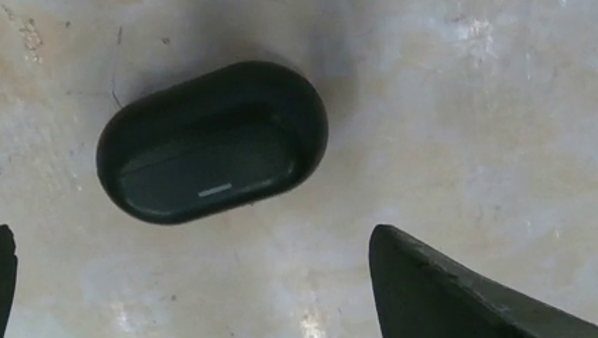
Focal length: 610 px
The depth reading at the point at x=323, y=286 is 214 mm.
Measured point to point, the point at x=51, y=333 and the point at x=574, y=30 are 203 mm apart.
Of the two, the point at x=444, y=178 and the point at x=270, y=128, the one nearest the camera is the point at x=270, y=128.
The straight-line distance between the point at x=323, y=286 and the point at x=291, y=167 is 66 mm.
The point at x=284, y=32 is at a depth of 167 mm.
